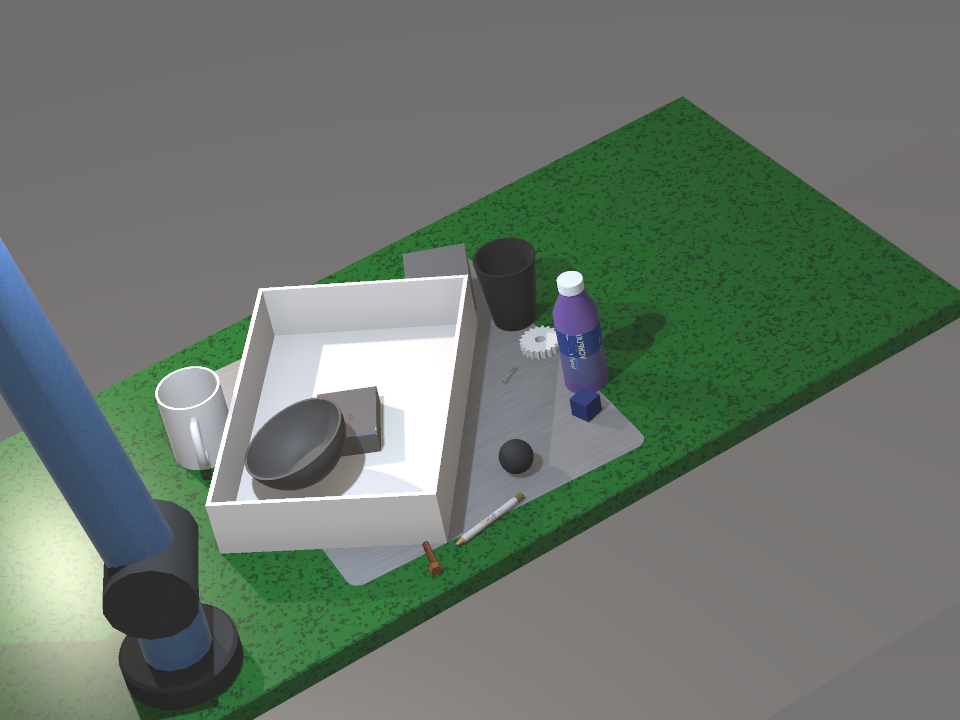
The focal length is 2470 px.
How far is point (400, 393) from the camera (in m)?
2.937
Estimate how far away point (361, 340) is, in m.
3.024
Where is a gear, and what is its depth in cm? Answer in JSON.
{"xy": [539, 342], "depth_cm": 295.6}
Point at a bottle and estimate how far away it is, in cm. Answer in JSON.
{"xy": [579, 335], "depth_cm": 283.0}
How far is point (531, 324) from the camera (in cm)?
300.1
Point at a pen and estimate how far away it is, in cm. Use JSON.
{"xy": [490, 519], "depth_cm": 274.3}
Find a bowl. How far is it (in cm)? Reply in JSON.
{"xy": [298, 445], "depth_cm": 285.4}
